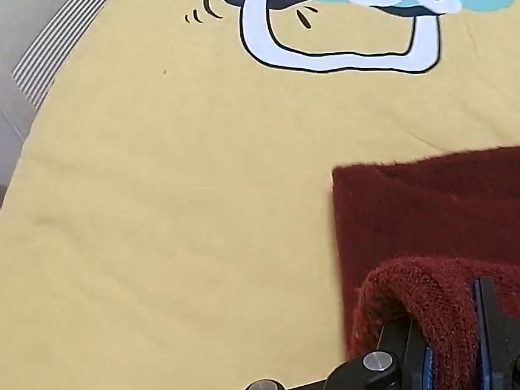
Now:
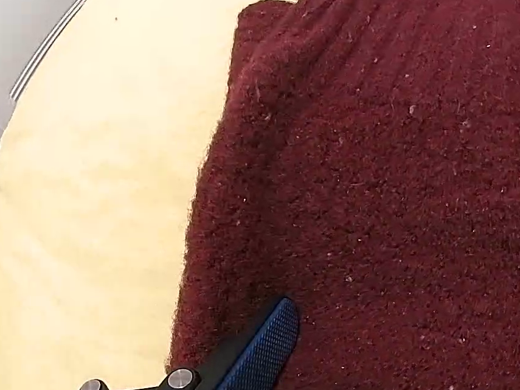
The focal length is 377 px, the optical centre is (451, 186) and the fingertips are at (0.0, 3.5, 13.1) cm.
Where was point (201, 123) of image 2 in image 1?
[305, 236]
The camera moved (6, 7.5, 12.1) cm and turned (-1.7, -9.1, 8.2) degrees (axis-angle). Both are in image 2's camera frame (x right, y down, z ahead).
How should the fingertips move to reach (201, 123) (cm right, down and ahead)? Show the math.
Match in image 1: (305, 236)
Lens distortion: too large to triangulate
Depth by eye ~ 16.3 cm
Right of the camera ~ -13.1 cm
Down from the camera ~ -3.3 cm
From the fingertips = (right, down, depth) - fingertips = (-13.1, -3.3, 16.3) - (0.0, 3.5, 13.1) = (-13.1, -6.8, 3.2) cm
Is that point where the fingertips would close? no
